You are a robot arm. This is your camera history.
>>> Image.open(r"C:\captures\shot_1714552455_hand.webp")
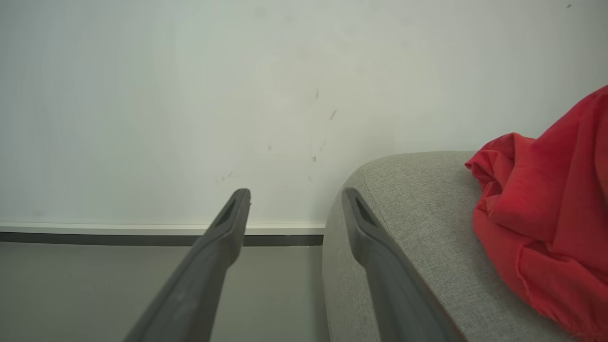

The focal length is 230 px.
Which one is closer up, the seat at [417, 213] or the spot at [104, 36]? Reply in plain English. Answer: The seat at [417, 213] is closest.
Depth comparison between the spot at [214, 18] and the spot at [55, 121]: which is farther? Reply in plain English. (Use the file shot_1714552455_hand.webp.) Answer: The spot at [55, 121].
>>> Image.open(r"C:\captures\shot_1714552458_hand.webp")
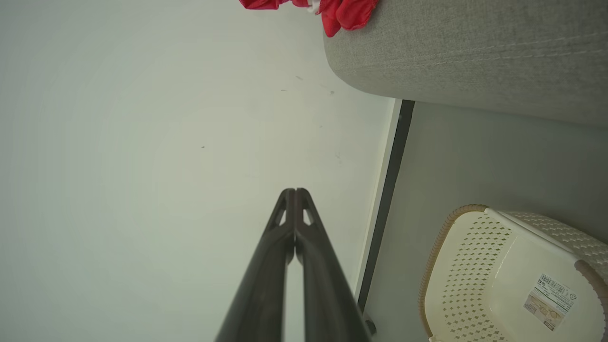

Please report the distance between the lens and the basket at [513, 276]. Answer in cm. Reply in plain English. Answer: Estimated at 41.0 cm.
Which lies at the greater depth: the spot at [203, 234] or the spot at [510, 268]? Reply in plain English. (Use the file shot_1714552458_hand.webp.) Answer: The more distant is the spot at [203, 234].
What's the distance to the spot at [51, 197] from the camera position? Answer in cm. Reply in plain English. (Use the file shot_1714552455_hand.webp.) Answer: Approximately 48.7 cm.
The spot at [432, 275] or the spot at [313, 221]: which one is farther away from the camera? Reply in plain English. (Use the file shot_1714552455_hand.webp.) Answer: The spot at [313, 221].
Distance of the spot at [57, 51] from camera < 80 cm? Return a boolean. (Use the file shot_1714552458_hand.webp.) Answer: true
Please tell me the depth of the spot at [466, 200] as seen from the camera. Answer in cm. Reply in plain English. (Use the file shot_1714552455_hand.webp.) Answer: Approximately 21.0 cm.
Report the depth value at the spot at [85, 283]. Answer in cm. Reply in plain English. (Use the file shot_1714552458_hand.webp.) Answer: Close to 71.4 cm.
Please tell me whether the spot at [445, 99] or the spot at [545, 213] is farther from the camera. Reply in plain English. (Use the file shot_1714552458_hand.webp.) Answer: The spot at [545, 213] is farther.
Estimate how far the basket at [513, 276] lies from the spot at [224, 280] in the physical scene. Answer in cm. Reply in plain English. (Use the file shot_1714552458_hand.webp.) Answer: Roughly 80.8 cm in a straight line.
